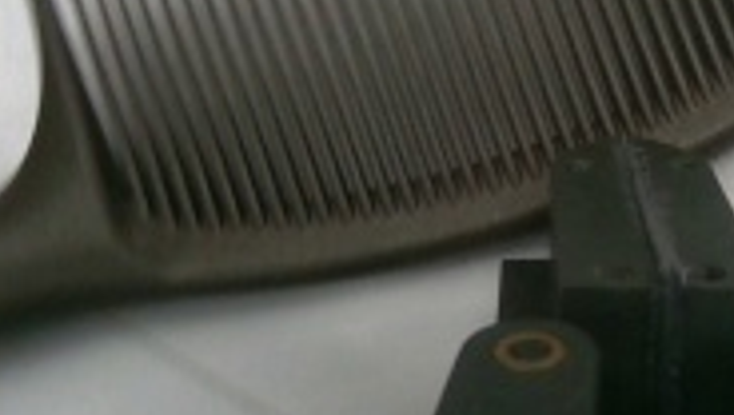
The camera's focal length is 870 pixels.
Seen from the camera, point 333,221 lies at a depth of 119mm.
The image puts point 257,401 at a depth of 120mm.
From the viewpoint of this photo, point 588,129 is 94mm away.
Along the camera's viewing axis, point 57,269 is 125mm out.
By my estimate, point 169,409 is 124mm from the camera.
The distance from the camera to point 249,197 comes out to 115mm.
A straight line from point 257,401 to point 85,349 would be 25mm long.
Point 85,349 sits 128mm from the camera.
